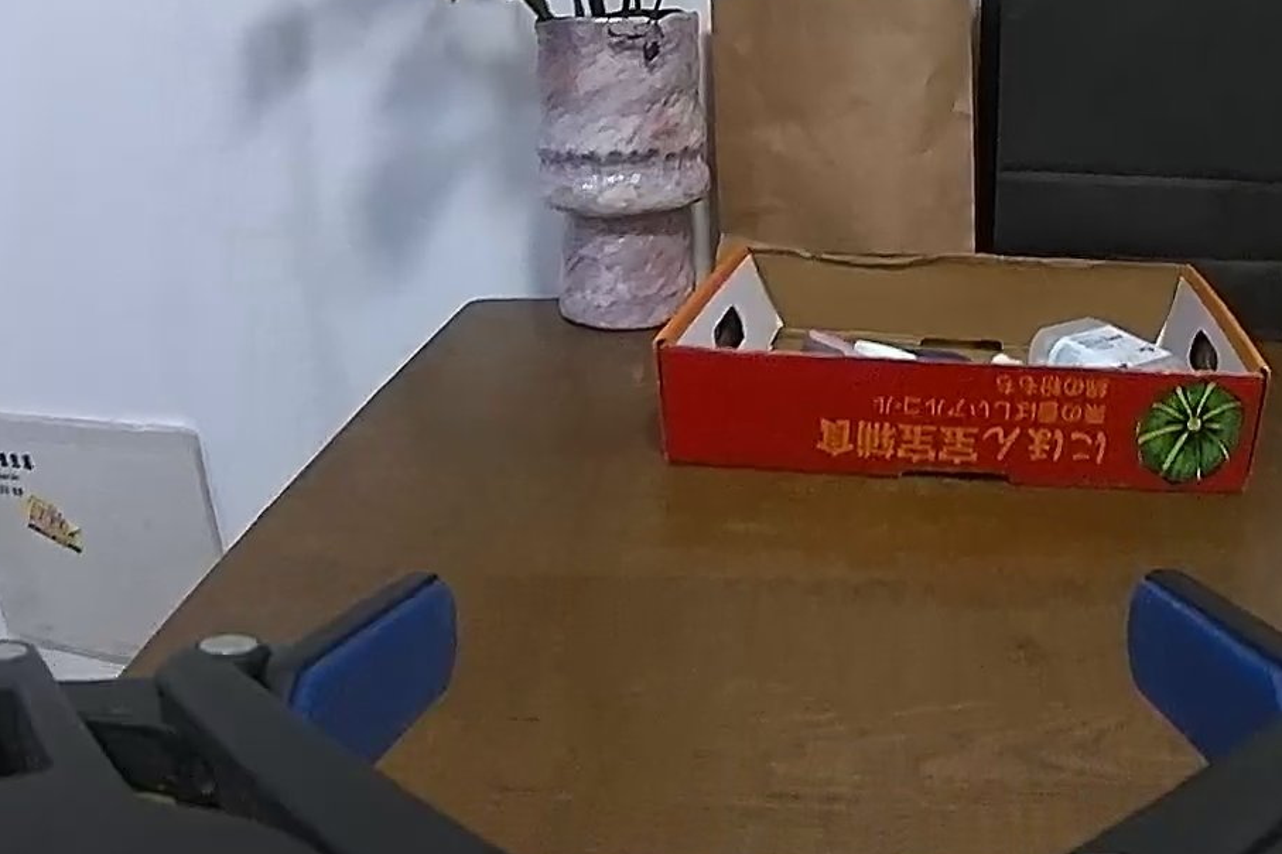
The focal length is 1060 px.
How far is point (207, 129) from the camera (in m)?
0.866
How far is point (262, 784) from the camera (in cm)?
6.8
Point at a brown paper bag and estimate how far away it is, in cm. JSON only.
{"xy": [843, 88], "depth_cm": 78.2}
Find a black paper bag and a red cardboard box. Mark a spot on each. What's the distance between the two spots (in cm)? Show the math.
Black paper bag: pixel (1149, 55), depth ≈ 72.1 cm
Red cardboard box: pixel (741, 400), depth ≈ 55.1 cm
Difference across the image ≈ 37.0 cm
Depth difference = 72.1 - 55.1 = 17.0 cm
Distance = √(difference across the image² + depth difference²) = √(37.0² + 17.0²) = 40.7 cm
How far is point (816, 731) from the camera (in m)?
0.358
